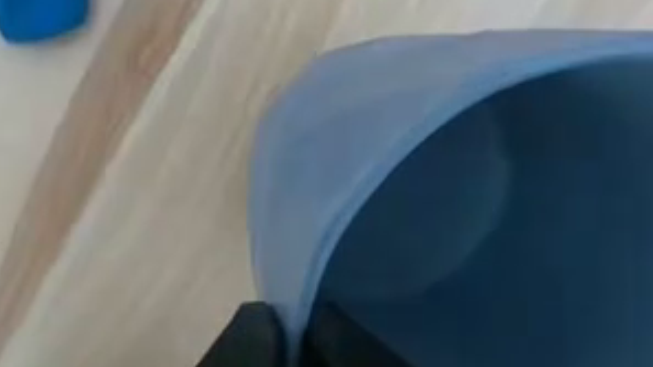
**Question:** Estimate depth: the surface at (115, 192).
**Answer:** About 8 in from the camera.

**Question:** So how far is the surface at (539, 242) from the surface at (161, 236)?
**Answer:** Around 4 in.

**Question:** I need to know: is the surface at (300, 267) nearer the camera than the surface at (58, 93) is? Return a boolean.
**Answer:** True

**Question:** How far away does the surface at (253, 73) sit from the point where this was shot?
**Answer:** Roughly 8 in from the viewpoint.

**Question:** what depth is the surface at (539, 242) at
**Answer:** It's 7 in away.

**Question:** Which of the surface at (161, 236) or the surface at (557, 332) is the shorter distance from the camera?
**Answer:** The surface at (557, 332), I think.

